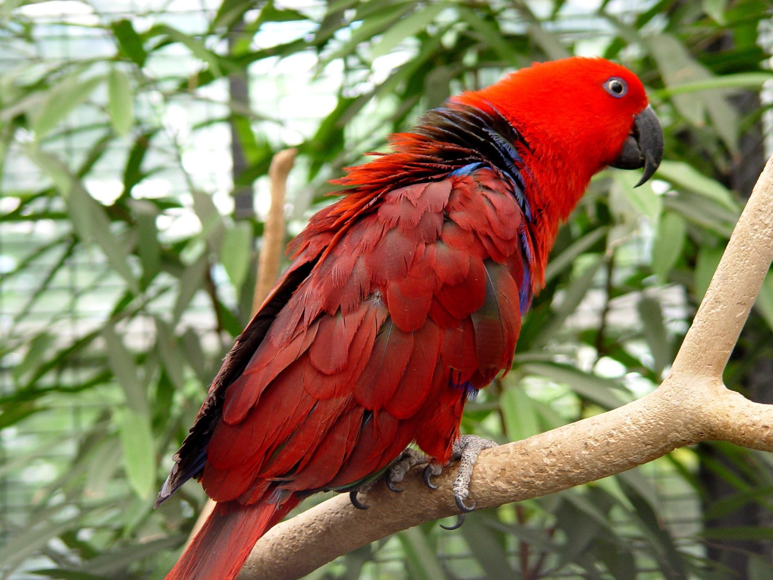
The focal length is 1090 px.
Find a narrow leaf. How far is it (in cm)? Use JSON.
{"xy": [138, 451], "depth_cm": 75.8}
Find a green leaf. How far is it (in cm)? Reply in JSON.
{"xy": [86, 213], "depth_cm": 80.9}
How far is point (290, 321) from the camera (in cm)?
60.7
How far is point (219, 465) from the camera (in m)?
0.59
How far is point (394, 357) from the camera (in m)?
0.59
